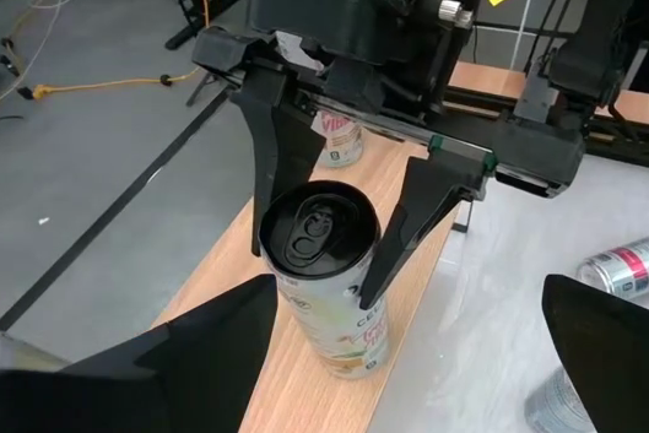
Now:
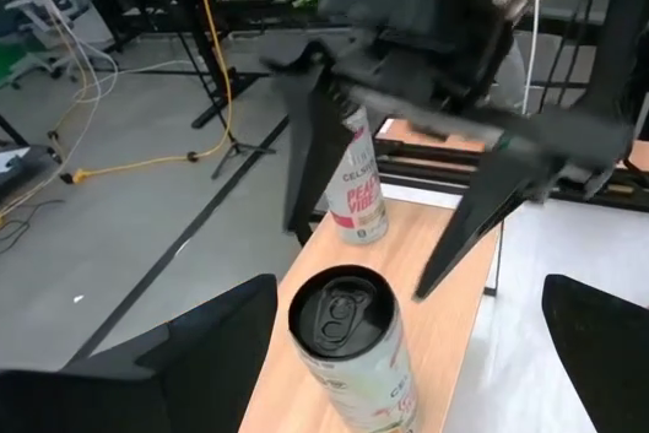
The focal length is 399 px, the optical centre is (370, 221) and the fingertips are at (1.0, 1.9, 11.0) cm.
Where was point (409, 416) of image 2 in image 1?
[373, 348]
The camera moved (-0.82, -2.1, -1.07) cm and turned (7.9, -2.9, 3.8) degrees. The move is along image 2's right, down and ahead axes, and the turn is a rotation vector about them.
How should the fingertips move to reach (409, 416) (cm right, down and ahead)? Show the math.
Match in image 1: (373, 348)
Lens distortion: small
With the camera's turn undone = (373, 348) rotated by (-7.9, 2.9, -3.8) degrees = (405, 411)
Disparity in y = 411 - 416 = -5 px, too small to triangulate
Estimated depth: about 27.2 cm
Right of the camera = (x - centre x) * depth / focal length = (409 - 370) * 27.2 / 399 = 2.7 cm
Down from the camera = (y - centre y) * depth / focal length = (416 - 221) * 27.2 / 399 = 13.3 cm
From the fingertips = (right, down, depth) - fingertips = (2.7, 13.3, 27.2) - (1.0, 1.9, 11.0) = (1.7, 11.4, 16.2) cm
Between the fingers? no
